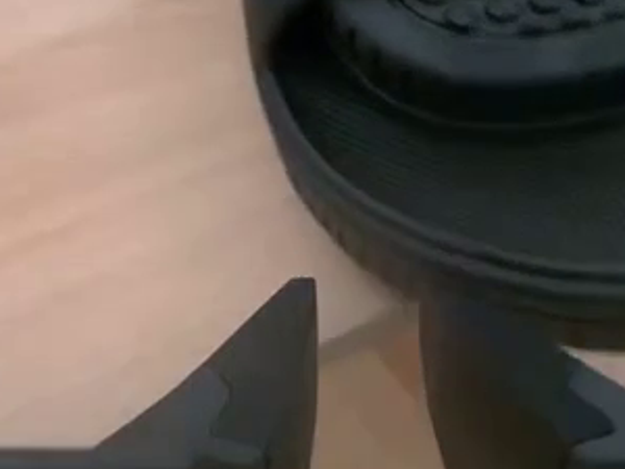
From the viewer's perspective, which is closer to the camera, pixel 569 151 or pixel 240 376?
pixel 240 376

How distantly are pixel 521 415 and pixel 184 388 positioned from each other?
0.112 ft

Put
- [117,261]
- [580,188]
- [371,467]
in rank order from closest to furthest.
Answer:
1. [580,188]
2. [117,261]
3. [371,467]

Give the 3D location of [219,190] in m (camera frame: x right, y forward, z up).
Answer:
(-0.021, 0.155, 0.010)

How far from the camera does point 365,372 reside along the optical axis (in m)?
0.283

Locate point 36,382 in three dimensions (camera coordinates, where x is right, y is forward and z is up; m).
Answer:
(-0.055, 0.138, -0.029)

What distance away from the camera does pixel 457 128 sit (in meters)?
0.125

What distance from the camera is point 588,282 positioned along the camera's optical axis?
105 millimetres

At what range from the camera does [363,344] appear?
13.7 centimetres

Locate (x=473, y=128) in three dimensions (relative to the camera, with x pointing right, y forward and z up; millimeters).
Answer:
(30, 124, 20)

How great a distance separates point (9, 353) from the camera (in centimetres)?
14.3

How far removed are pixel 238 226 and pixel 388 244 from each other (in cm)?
4.3

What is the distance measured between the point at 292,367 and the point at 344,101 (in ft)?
0.228

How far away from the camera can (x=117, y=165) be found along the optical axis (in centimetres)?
16.4

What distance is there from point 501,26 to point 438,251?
4.2 centimetres

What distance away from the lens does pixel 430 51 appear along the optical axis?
4.66 inches

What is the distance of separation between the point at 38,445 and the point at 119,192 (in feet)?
0.189

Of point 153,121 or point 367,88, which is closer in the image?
point 367,88

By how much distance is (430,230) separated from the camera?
0.114 metres

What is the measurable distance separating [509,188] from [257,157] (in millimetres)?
63

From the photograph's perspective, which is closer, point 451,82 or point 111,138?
point 451,82

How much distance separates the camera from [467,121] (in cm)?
12.4

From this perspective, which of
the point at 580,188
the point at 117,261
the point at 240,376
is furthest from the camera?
the point at 117,261
